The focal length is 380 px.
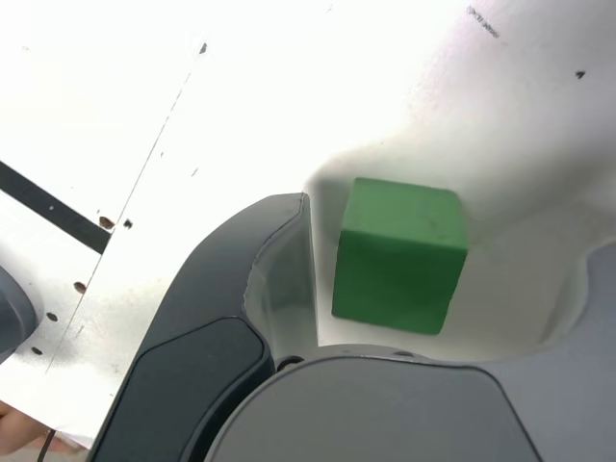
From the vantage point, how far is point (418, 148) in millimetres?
139

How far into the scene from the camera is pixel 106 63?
15.0cm

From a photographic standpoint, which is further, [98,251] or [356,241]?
[98,251]

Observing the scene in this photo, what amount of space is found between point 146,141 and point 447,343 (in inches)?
6.78

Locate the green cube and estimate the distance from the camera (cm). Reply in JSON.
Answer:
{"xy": [399, 255], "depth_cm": 11.7}

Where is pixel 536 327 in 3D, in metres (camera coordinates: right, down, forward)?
(0.105, 0.044, 0.169)

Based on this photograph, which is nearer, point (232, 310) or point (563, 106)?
point (232, 310)

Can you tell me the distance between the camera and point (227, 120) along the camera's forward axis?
0.497 ft

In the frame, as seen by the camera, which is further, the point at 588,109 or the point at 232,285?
the point at 588,109

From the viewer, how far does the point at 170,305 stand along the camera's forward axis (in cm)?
8.1

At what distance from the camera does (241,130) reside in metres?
0.152

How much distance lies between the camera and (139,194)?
18.3 centimetres

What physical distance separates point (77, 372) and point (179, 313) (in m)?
0.286

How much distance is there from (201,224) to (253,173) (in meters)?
0.042

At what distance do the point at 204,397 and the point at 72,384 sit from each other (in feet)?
1.052

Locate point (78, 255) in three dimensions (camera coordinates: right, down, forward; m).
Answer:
(-0.133, 0.014, 0.219)

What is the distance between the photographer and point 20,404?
359mm

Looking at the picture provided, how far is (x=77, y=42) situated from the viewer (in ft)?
0.488
